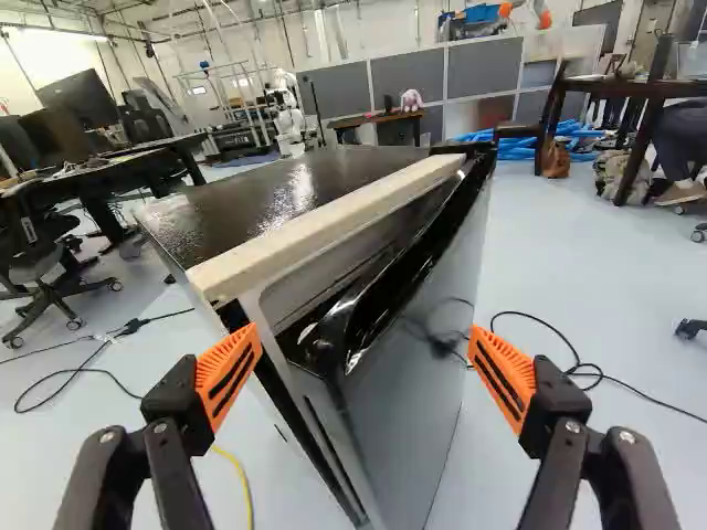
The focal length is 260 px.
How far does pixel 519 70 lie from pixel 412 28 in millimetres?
4383

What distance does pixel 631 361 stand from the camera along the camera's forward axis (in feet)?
3.11

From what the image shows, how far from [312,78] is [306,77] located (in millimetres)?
202

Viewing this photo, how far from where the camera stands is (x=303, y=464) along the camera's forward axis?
788 mm

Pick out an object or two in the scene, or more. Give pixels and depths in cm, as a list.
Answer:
- fridge (276, 199): 36.2 cm

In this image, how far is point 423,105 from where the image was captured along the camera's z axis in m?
3.15

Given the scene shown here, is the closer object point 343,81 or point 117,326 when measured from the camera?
point 117,326

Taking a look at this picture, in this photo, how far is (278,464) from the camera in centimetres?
79.6

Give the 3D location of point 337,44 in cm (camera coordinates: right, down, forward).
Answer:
(-35.4, -288.5, 319.3)

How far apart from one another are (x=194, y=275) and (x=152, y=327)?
158.9 centimetres

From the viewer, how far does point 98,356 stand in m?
1.28

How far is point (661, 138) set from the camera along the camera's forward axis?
5.226 ft

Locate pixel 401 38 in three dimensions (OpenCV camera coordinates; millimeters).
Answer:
(816, -5521, 5936)

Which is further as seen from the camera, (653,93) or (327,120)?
(327,120)

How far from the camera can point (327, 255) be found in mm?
390

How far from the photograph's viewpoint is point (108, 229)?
8.121 ft

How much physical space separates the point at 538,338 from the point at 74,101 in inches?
105.32

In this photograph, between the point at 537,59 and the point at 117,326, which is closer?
the point at 117,326
